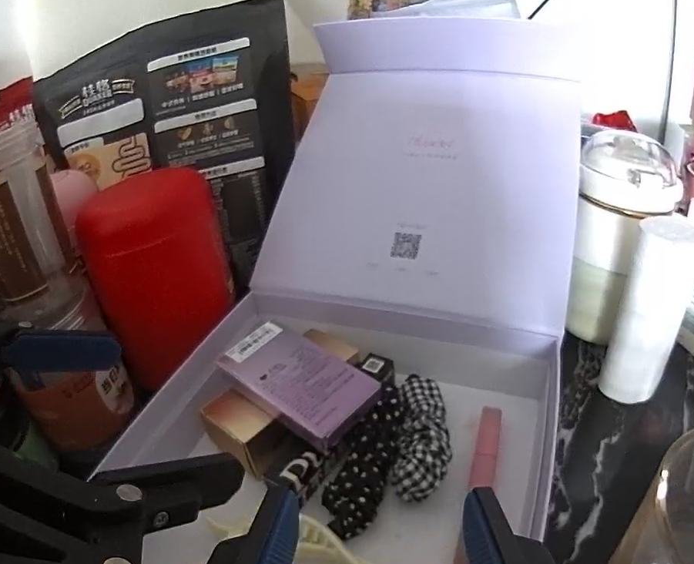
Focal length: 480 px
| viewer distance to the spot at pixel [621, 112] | 62 centimetres |
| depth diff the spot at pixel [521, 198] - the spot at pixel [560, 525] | 9 centimetres |
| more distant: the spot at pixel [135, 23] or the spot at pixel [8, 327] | the spot at pixel [135, 23] |
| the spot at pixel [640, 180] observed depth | 27 centimetres |
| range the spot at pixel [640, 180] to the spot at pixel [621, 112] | 47 centimetres |
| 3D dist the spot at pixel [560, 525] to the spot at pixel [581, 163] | 25 centimetres |
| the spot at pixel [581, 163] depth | 31 centimetres |
